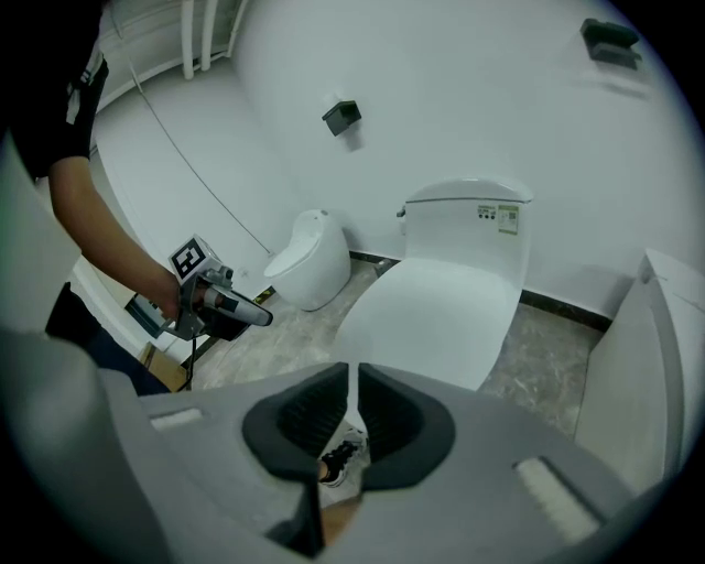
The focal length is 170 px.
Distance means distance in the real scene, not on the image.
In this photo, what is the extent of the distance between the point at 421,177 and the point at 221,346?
218.0 cm

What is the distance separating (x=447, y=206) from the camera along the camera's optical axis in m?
0.42

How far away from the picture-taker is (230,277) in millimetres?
265

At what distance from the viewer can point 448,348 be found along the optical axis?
0.916 feet

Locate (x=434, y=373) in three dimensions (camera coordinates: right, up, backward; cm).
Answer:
(14.4, -16.7, -25.7)

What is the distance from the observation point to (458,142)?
477 millimetres

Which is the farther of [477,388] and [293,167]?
[293,167]

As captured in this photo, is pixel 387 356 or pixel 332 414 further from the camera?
pixel 387 356

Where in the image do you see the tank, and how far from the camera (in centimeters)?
[469,215], 38.9 centimeters

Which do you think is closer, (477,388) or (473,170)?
(477,388)

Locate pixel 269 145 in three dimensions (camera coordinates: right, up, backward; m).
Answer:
(-0.871, 1.388, -1.321)

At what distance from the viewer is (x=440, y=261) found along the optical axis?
1.603ft

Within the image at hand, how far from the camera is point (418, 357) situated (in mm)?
294

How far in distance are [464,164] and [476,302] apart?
0.59 m

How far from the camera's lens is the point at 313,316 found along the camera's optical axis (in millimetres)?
1232

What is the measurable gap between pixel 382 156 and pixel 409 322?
2.794 feet

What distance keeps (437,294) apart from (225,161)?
6.608 feet

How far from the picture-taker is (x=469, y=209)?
382mm
